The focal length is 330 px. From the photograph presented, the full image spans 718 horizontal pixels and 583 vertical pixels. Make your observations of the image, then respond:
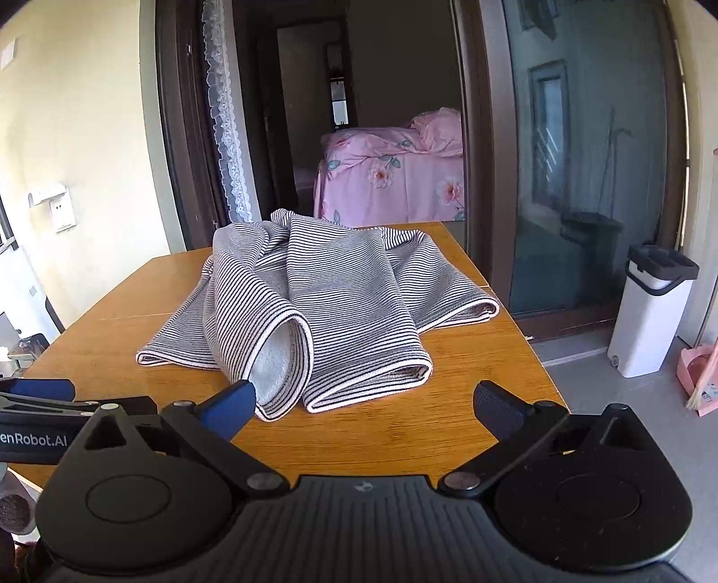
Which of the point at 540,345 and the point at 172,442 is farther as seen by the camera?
the point at 540,345

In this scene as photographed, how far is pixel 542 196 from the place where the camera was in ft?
3.300

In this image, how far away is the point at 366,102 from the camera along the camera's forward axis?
2.940 metres

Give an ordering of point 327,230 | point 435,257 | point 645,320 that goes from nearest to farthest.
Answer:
point 435,257 → point 327,230 → point 645,320

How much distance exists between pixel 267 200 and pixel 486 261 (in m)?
2.517

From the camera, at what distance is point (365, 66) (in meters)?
2.756

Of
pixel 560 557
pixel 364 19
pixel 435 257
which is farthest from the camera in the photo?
pixel 364 19

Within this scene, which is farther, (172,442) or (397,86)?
(397,86)

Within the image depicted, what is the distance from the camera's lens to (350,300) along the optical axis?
313 mm

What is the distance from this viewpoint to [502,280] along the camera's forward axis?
0.905 m

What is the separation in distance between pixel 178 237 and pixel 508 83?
3.032ft

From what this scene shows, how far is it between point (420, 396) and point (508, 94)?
79.7 centimetres

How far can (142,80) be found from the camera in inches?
20.71

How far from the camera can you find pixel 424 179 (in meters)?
1.335

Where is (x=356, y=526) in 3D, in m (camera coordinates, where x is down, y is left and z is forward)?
(0.035, 0.001, 0.044)

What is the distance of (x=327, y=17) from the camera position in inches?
104.53

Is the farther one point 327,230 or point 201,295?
point 327,230

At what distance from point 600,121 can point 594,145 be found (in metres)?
0.119

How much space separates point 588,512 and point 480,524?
0.020m

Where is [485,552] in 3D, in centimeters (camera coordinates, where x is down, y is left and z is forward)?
(3.7, -1.8, 3.7)

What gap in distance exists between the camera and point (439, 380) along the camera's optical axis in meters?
0.229

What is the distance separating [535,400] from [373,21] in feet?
12.183

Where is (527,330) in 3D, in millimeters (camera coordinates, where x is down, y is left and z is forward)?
(92, -532, 1004)
